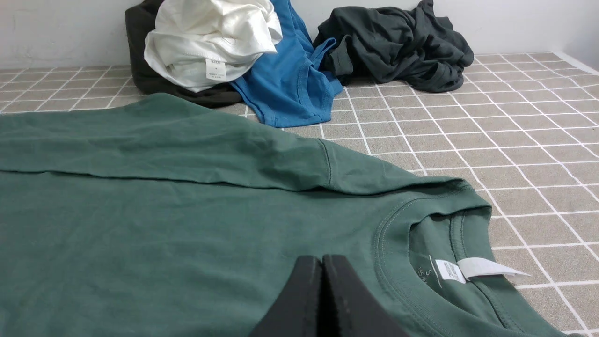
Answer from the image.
The camera's distance to the point at (x=499, y=147) comes out to 48.2 cm.
In camera coordinates, the point at (x=413, y=239) has a depth of 34.6 cm.
Looking through the camera, the point at (x=574, y=168) is about 44.3 cm away.
The camera's distance to the point at (x=494, y=321) comes out to 28.3 cm.
